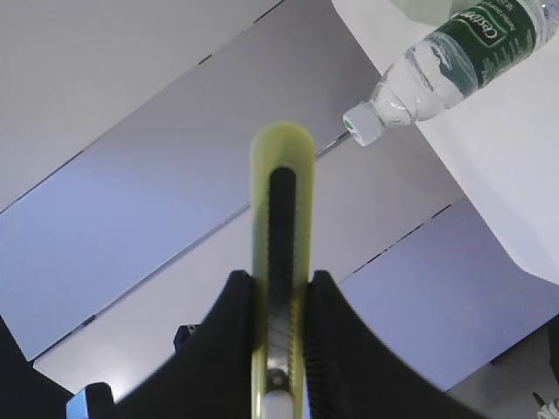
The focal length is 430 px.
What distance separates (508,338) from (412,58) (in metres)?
1.45

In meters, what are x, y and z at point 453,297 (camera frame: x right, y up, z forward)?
(0.583, -0.352, 1.456)

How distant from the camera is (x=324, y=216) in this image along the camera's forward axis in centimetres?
143.5

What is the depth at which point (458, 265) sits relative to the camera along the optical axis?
1452 mm

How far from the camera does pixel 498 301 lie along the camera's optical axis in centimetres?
145.9

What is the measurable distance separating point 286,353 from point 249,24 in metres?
1.42

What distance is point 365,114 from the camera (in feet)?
1.10

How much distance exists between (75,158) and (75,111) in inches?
5.95

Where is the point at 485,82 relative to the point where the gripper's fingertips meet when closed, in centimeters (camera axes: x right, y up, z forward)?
(15.8, 11.1, 21.2)

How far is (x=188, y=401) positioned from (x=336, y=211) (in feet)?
4.55

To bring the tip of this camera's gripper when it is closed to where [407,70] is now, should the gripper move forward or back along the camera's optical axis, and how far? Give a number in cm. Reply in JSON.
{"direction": "forward", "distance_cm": 21.3}

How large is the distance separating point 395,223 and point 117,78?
3.340 feet

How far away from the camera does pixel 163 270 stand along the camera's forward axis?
1420 millimetres

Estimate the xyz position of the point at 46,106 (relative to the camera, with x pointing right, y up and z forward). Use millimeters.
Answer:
(-729, 268, 1345)

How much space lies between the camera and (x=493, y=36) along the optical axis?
317 millimetres

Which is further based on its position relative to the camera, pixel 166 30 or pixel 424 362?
pixel 424 362

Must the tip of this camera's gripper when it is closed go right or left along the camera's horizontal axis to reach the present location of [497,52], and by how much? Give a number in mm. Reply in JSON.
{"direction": "right", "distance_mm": 161}

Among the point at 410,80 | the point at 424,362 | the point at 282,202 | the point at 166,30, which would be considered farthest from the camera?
the point at 424,362

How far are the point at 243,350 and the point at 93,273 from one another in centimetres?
147.1

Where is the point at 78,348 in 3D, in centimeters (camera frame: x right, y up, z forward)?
(-66.6, -51.2, 141.8)

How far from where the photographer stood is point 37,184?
140.1 centimetres

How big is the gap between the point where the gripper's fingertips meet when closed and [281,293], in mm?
19

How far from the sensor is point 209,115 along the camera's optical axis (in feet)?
4.64

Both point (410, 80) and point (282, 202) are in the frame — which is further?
point (410, 80)

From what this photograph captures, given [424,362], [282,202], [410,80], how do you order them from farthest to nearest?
[424,362] → [410,80] → [282,202]

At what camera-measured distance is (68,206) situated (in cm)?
140.3
